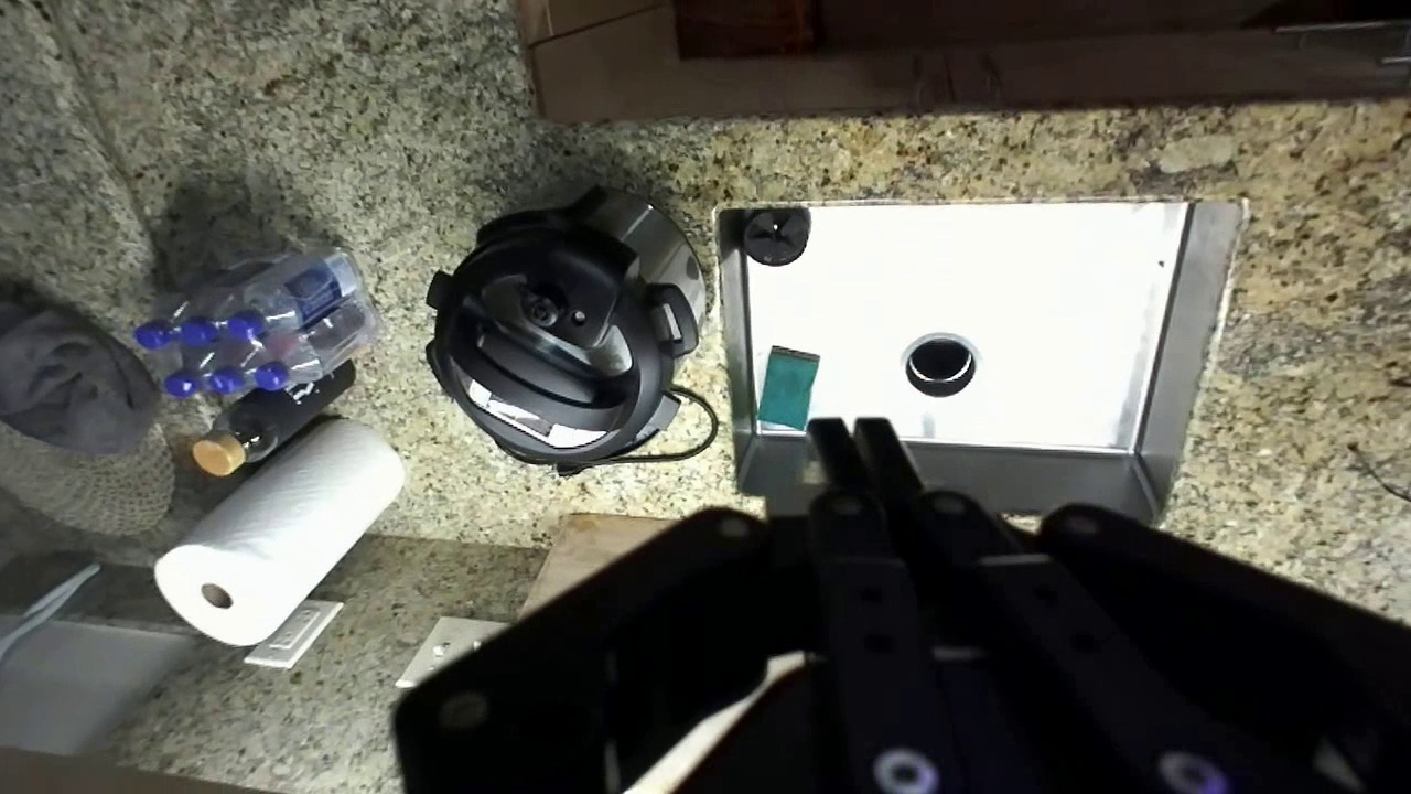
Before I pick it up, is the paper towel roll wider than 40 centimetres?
no
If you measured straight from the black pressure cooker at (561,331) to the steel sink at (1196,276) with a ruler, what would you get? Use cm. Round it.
Estimated: 69 centimetres.
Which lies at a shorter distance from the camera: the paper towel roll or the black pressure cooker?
the black pressure cooker
